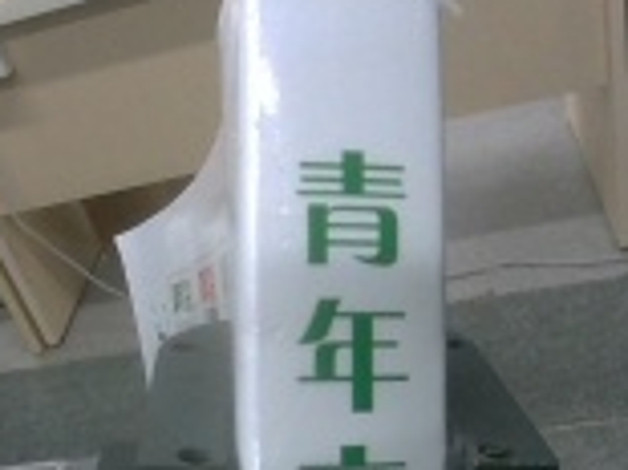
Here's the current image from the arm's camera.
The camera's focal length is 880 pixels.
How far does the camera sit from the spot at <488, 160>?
6.8 feet
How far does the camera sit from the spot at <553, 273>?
5.5 feet
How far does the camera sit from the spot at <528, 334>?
5.0 feet
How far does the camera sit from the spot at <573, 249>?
5.6 feet
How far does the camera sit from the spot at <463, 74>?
4.9 feet
